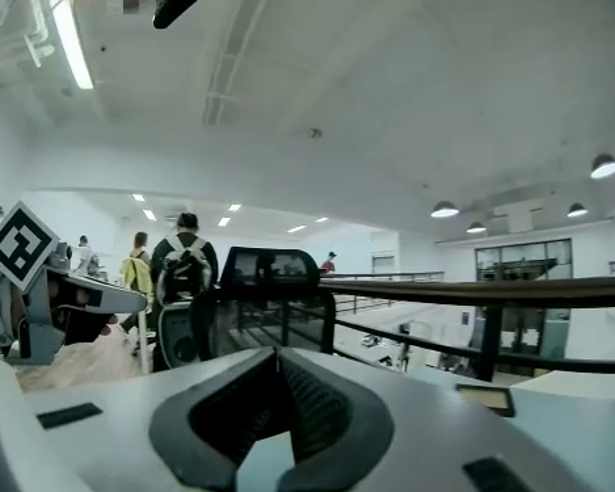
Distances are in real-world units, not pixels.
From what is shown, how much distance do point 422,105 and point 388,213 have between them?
233.8cm

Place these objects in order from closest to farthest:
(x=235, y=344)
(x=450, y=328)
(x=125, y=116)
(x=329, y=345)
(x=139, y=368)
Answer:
1. (x=235, y=344)
2. (x=329, y=345)
3. (x=139, y=368)
4. (x=125, y=116)
5. (x=450, y=328)

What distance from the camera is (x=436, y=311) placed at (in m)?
5.479

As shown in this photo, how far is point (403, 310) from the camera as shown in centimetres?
438.8

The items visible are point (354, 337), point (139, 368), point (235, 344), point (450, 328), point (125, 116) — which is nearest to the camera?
point (235, 344)

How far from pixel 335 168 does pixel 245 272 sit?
3.319 metres

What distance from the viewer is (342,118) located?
267.9cm

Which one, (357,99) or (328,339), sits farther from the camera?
(357,99)

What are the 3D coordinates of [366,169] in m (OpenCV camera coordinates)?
(1.184, -1.494, 3.770)

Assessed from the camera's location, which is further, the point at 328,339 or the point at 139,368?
the point at 139,368

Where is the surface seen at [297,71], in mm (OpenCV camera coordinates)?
(-68, -2118, 1967)

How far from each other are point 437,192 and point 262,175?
4.122 m

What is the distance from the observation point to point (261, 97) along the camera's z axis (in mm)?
2284

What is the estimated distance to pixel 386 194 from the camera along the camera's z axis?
4.133m

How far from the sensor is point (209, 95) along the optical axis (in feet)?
6.388

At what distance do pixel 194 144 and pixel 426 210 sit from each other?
5478mm

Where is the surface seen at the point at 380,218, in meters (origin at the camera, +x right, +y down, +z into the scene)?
(1.618, -0.602, 4.284)

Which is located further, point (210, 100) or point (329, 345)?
point (210, 100)

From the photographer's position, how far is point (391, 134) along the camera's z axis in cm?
294.9

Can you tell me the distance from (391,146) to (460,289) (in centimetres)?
336.3

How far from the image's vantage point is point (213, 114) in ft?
7.708

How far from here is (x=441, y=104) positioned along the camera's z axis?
2.287 m

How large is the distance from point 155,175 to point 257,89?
181.5cm
